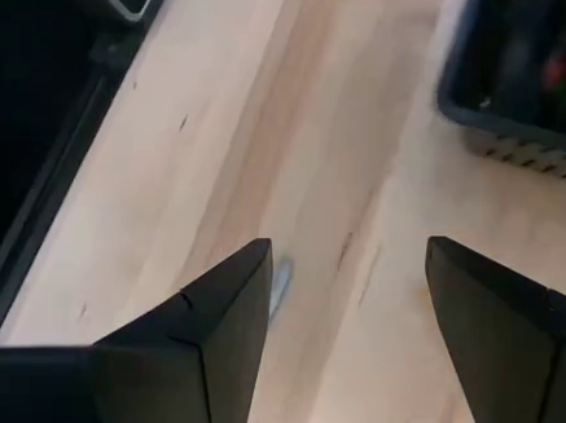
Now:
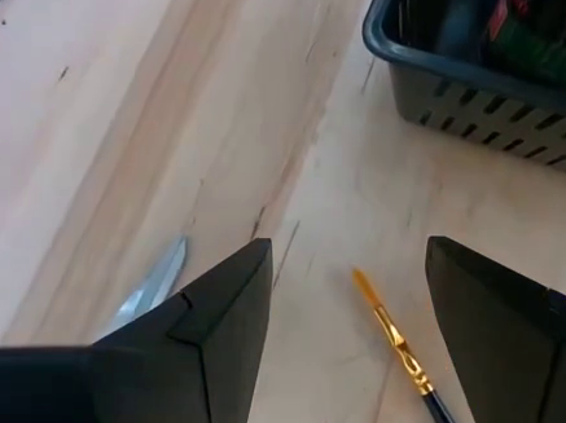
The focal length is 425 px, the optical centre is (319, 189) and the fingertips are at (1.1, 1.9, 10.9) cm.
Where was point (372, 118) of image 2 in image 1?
[439, 151]
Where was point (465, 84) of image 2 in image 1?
[520, 138]
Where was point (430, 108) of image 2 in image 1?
[494, 146]
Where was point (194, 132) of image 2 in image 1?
[290, 170]
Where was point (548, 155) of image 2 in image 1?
out of view
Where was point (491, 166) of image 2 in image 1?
[552, 191]
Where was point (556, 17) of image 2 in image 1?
out of view
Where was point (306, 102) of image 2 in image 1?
[382, 140]
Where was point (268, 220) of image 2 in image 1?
[355, 245]
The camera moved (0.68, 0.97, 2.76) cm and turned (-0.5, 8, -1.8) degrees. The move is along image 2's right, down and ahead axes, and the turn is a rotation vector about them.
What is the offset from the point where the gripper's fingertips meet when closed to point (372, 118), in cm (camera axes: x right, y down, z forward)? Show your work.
Match in image 1: (439, 151)
Lens distortion: small
Without the rotation = (439, 151) rotated by (0.5, -8, 1.8) degrees = (378, 151)
Shift in y = 151 - 118 = 33 px
Pixels from centre = 151 - 189 = -38 px
Depth = (focal length * move down - pixels from centre * move ahead) / shift = (425 * 0.97 - (-38) * 2.76) / 33 = (412.25 - (-104.88)) / 33 = 517.13 / 33 = 15.7 cm
Right of the camera = (x - centre x) * depth / focal length = (372 - 319) * 15.7 / 425 = 2.0 cm
Down from the camera = (y - centre y) * depth / focal length = (118 - 189) * 15.7 / 425 = -2.6 cm
Offset = (right, down, depth) - fingertips = (2.0, -2.6, 15.7) - (1.1, 1.9, 10.9) = (0.9, -4.5, 4.8) cm
Is that point where the fingertips would close? no
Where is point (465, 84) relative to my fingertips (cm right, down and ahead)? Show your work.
Match in image 1: (520, 138)
Lens distortion: small
Without the rotation = (520, 138) rotated by (0.5, -8, 1.8) degrees = (453, 142)
Shift in y = 142 - 84 = 58 px
Pixels from centre = 142 - 189 = -47 px
Depth = (focal length * move down - pixels from centre * move ahead) / shift = (425 * 0.97 - (-47) * 2.76) / 58 = (412.25 - (-129.72)) / 58 = 541.97 / 58 = 9.3 cm
Right of the camera = (x - centre x) * depth / focal length = (465 - 319) * 9.3 / 425 = 3.2 cm
Down from the camera = (y - centre y) * depth / focal length = (84 - 189) * 9.3 / 425 = -2.3 cm
Offset = (right, down, depth) - fingertips = (3.2, -2.3, 9.3) - (1.1, 1.9, 10.9) = (2.1, -4.2, -1.6) cm
Is that point where the fingertips would close? no
